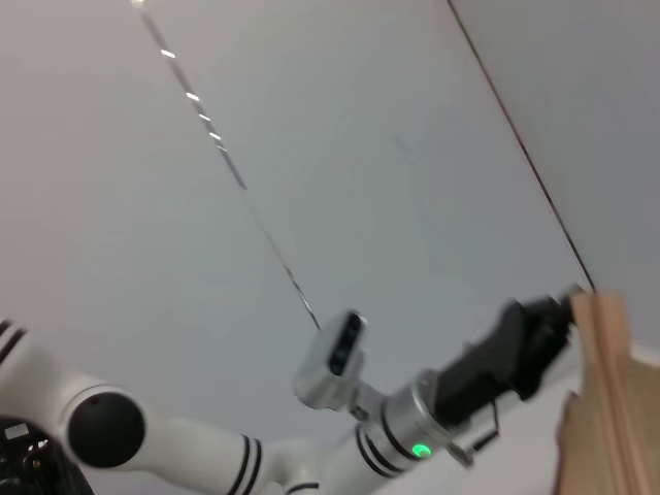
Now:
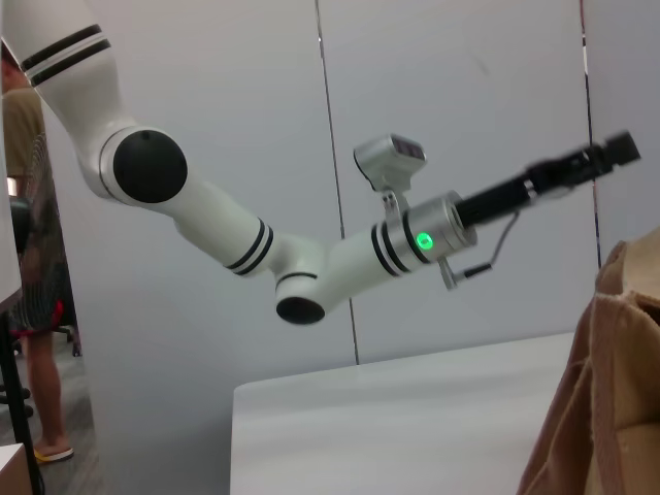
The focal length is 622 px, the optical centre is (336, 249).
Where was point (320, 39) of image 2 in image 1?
[233, 177]
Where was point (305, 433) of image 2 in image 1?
out of view
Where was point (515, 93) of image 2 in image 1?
[436, 146]
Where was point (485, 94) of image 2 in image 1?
[409, 159]
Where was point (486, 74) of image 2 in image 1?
[402, 141]
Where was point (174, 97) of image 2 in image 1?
[120, 288]
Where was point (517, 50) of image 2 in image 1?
[422, 106]
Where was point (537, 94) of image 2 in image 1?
[458, 138]
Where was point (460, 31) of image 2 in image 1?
[361, 113]
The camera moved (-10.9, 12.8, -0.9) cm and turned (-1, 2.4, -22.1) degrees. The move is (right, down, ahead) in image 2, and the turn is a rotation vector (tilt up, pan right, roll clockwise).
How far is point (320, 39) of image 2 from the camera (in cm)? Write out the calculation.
In image 1: (233, 177)
Lens distortion: small
With the camera's turn undone = (233, 177) rotated by (1, -2.4, 22.1) degrees = (244, 127)
Shift in y = 127 - 39 = 88 px
Pixels from centre = 127 - 249 = -122 px
Depth = (focal length · move down - pixels from centre · move ahead) / shift = (622 · 12.8 - (-122) · (-0.9)) / 88 = (7961.6 - 109.8) / 88 = 7851.8 / 88 = 89.2 cm
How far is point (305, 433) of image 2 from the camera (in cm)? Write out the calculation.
In image 1: out of view, so can't triangulate
Estimated depth ≈ 69.2 cm
